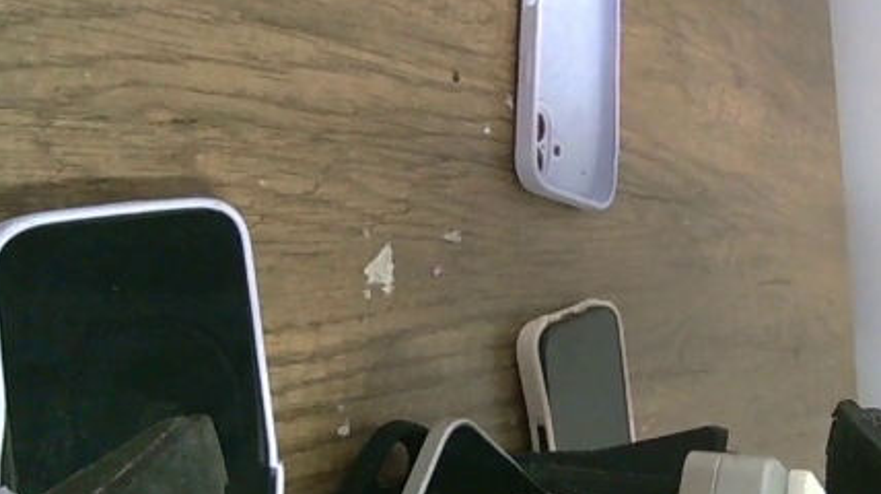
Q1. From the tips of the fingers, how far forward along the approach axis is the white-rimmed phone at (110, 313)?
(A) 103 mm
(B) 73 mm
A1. A

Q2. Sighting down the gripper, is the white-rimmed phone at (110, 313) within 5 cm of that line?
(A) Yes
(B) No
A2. B

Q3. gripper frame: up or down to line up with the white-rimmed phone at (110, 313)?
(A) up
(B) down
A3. B

